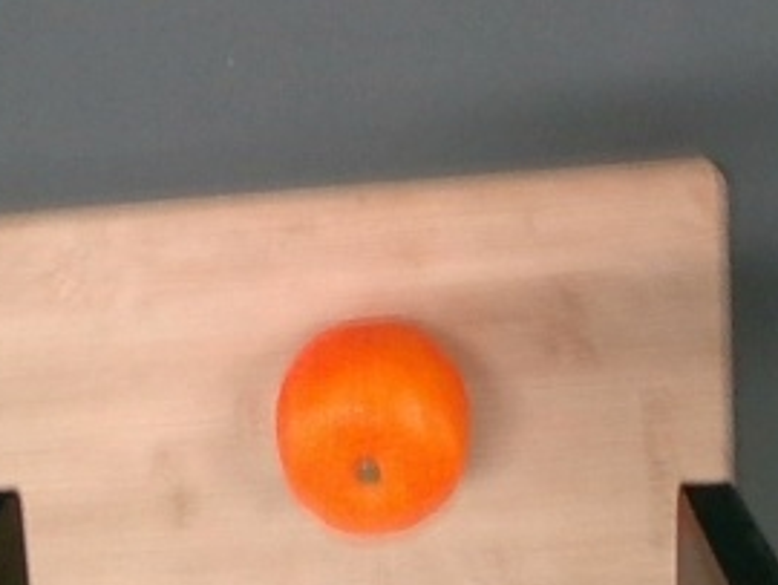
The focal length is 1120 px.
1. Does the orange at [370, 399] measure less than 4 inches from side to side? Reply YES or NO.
YES
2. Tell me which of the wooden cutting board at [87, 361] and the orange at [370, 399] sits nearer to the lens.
The orange
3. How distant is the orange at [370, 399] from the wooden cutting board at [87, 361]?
Approximately 123 millimeters
